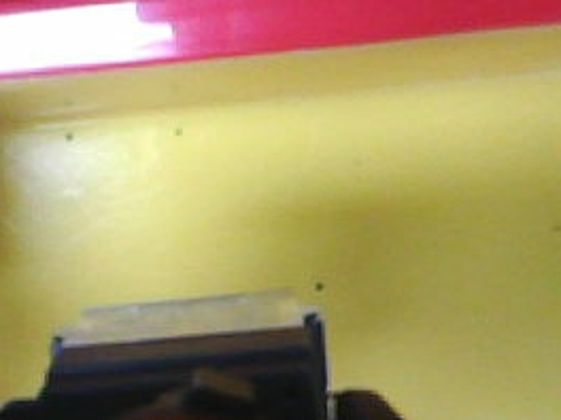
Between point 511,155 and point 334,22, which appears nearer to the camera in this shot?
point 334,22

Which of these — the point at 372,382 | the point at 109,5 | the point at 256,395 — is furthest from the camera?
the point at 372,382

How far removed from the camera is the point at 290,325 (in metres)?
0.116

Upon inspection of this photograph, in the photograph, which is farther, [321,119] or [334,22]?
[321,119]

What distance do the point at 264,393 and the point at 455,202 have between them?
0.124 metres

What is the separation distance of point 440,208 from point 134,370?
0.420ft

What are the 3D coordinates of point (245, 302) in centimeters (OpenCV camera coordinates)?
(-0.6, 1.5, 17.1)

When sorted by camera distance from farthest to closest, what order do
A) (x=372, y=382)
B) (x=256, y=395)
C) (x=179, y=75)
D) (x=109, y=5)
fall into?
(x=372, y=382) > (x=179, y=75) > (x=109, y=5) > (x=256, y=395)

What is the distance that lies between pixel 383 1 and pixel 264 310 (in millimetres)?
78

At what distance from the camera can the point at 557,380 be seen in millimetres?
228

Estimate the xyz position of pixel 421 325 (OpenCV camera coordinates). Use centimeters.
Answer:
(2.9, 2.4, 22.5)

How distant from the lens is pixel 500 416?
229 millimetres

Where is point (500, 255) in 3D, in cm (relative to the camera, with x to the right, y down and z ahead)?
(4.5, 0.9, 22.3)

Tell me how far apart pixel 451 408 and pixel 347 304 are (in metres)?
0.031

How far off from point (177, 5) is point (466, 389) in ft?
0.340

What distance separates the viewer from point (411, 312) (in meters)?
0.224

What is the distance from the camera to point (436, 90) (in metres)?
0.216

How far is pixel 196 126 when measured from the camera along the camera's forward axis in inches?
8.49

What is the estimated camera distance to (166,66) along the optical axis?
0.184 m

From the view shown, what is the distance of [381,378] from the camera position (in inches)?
8.92

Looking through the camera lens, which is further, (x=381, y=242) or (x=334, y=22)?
(x=381, y=242)

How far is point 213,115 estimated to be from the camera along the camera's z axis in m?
0.216
